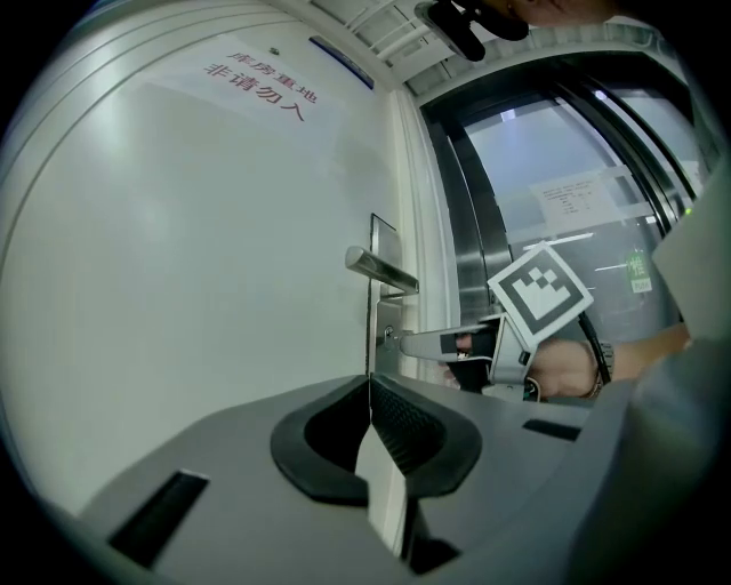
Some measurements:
So how far away from us is the spot at pixel (334,247) in this picture? [cm] A rough figure will do. Answer in a sentence.
Answer: From the viewpoint of this photo, the spot at pixel (334,247) is 21cm away.
Do you think the spot at pixel (511,194) or the spot at pixel (459,159) is closer to the camera? Answer in a sentence.
Answer: Between the spot at pixel (459,159) and the spot at pixel (511,194), the nearer to the camera turns out to be the spot at pixel (511,194).
Depth of the spot at pixel (399,273) from the viewer? [cm] A rough figure will do. Answer in a sentence.
Answer: The spot at pixel (399,273) appears at a camera distance of 19cm.
Say the depth of the spot at pixel (522,267). [cm] A rough figure will do. Answer in a sentence.
Answer: The distance from the camera to the spot at pixel (522,267) is 11cm.
